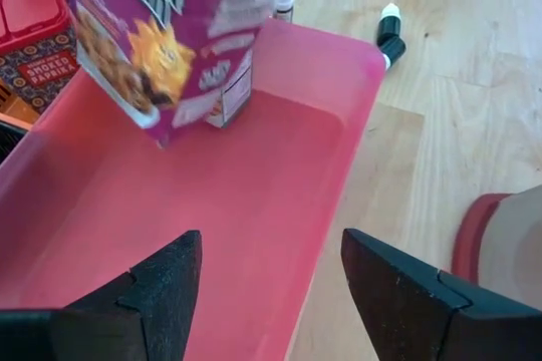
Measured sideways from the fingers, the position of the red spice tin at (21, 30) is 15.3 cm to the left.
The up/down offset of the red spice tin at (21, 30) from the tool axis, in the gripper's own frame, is 7.8 cm up.
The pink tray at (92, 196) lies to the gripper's left.
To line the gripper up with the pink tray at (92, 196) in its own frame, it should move 12.3 cm to the left and 3.8 cm down.
